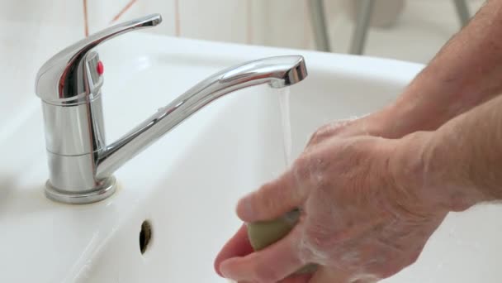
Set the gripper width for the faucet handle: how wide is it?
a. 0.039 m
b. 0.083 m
a. 0.039 m

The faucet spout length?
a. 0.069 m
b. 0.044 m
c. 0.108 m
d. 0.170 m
d. 0.170 m

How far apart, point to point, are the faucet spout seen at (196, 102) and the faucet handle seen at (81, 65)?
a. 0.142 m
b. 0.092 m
b. 0.092 m

